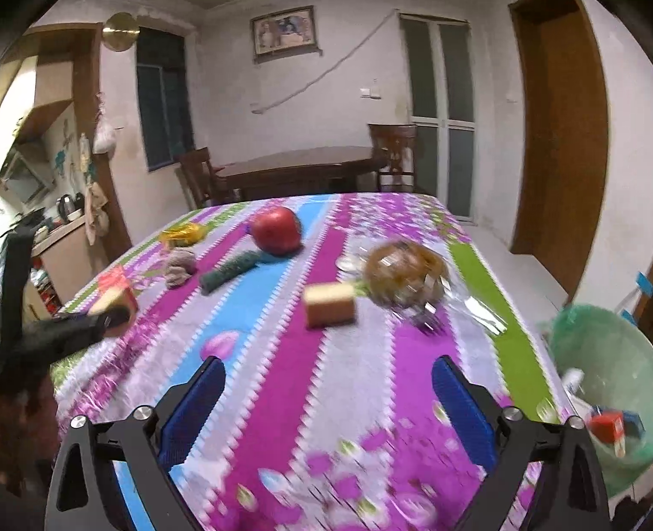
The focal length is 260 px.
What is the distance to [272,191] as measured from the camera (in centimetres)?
140.5

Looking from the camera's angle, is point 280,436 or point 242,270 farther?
point 242,270

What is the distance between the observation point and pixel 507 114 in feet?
5.15

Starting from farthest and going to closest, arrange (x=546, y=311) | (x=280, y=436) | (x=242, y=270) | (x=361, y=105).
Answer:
(x=361, y=105) → (x=546, y=311) → (x=242, y=270) → (x=280, y=436)

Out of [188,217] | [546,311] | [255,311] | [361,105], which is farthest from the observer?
[361,105]

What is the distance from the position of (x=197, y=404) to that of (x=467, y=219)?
9.323 feet

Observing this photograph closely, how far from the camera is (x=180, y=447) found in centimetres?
5.8

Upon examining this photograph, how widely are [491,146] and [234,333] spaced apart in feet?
8.71

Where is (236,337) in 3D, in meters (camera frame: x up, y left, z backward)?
(-0.070, 0.089, -0.244)

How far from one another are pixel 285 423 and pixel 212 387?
93mm

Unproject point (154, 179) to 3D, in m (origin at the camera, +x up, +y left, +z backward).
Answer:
(0.663, 1.266, -1.585)

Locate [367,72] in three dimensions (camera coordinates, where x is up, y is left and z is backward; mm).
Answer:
(1713, -351, -1859)

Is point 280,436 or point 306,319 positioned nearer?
point 280,436

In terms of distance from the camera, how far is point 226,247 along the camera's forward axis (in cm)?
45.3

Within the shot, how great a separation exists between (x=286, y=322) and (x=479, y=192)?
2.62 meters

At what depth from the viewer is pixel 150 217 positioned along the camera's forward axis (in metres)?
1.57

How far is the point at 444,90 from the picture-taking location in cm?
186.2

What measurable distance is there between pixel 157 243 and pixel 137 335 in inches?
14.66

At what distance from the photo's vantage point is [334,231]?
46.8 centimetres

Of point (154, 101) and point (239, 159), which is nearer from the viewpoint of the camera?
point (154, 101)

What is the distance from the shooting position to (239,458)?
0.438 ft

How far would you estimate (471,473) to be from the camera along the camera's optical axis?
0.11 metres

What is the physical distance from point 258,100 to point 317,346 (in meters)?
2.55
